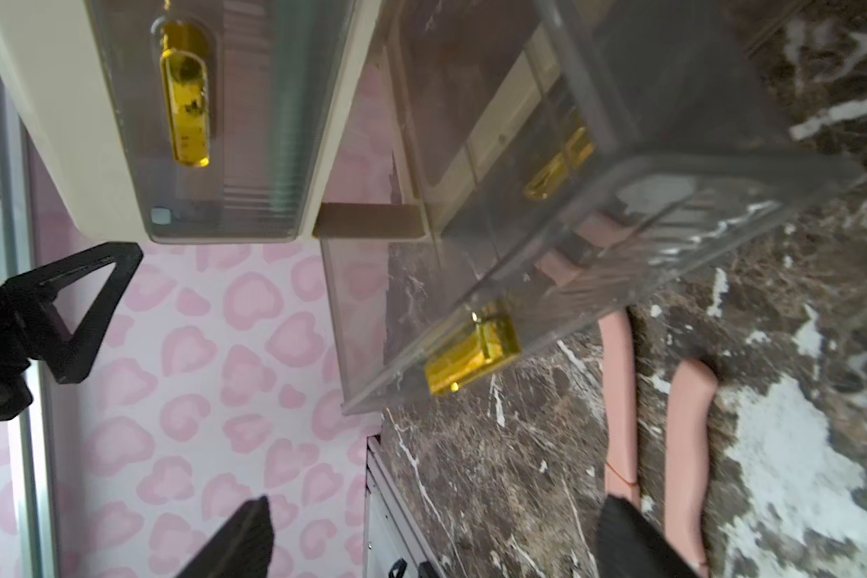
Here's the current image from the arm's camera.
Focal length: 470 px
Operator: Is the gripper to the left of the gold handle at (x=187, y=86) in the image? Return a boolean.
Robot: false
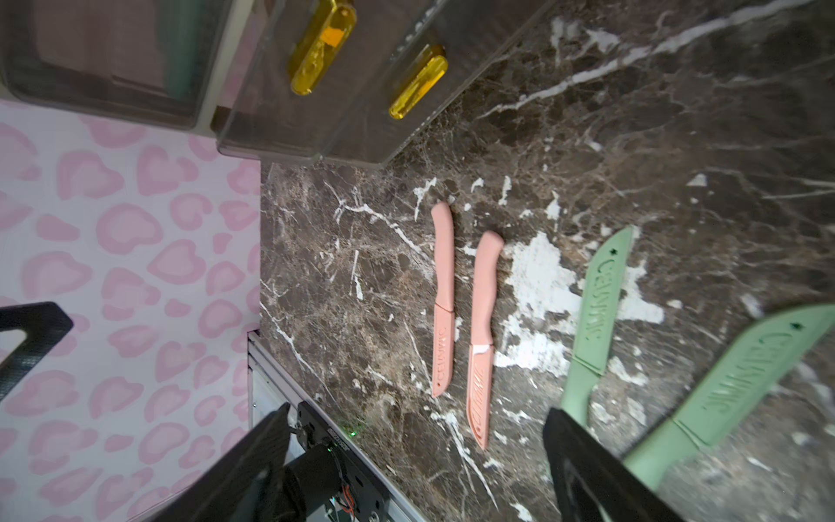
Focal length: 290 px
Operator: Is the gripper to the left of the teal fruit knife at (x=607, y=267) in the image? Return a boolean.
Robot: true
